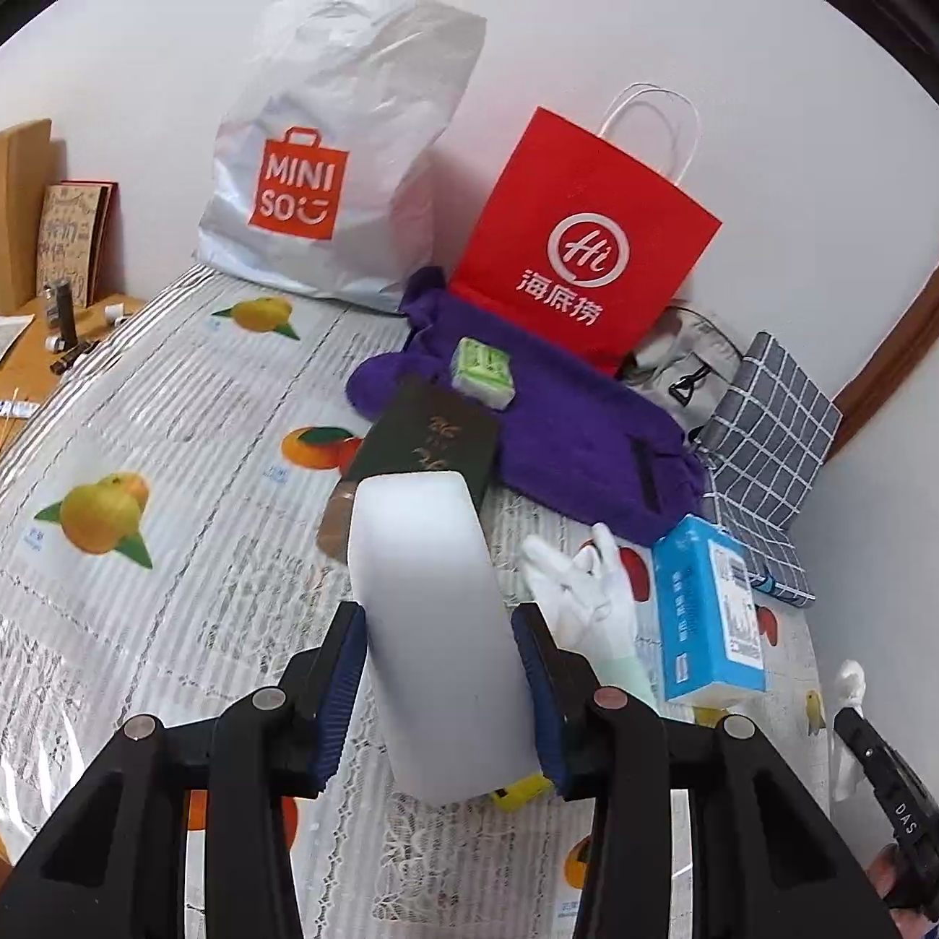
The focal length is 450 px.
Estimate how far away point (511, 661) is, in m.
0.096
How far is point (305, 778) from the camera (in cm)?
6.2
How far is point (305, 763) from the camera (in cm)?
6.4
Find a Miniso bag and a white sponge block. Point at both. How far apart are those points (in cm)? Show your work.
Miniso bag: at (322, 197), depth ≈ 30.2 cm
White sponge block: at (451, 689), depth ≈ 9.3 cm
Offset in the image plane ≈ 31.6 cm
Depth offset = 30.2 - 9.3 = 20.9 cm
Total distance = √(offset in the image plane² + depth offset²) = √(31.6² + 20.9²) = 37.9 cm
